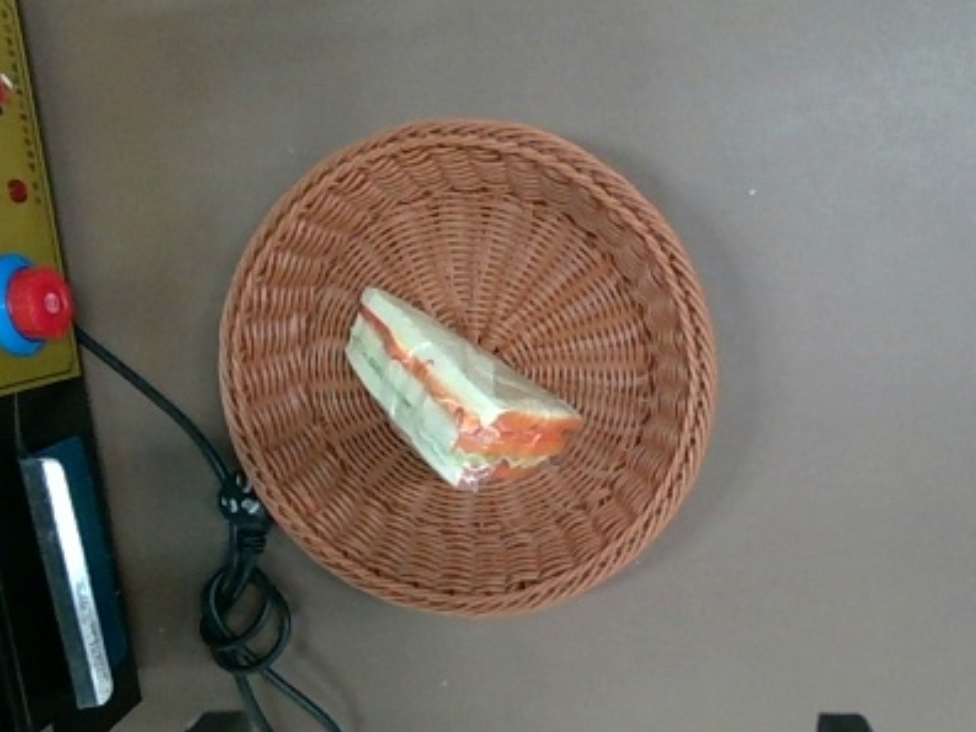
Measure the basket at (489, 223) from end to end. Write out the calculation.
Physical size ≈ 28.9 cm
Opposite edges: (220, 368), (715, 368)
Size in pixels = 715 - 220 = 495 px
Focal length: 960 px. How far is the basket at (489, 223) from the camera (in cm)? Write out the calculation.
Depth = focal length × physical size / size in pixels = 960 × 28.9 / 495 = 56.0 cm
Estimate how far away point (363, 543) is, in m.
0.595
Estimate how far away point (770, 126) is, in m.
0.575
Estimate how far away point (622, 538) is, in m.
0.575
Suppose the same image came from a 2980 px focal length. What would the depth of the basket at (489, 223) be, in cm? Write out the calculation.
Depth = focal length × physical size / size in pixels = 2980 × 28.9 / 495 = 174.0 cm
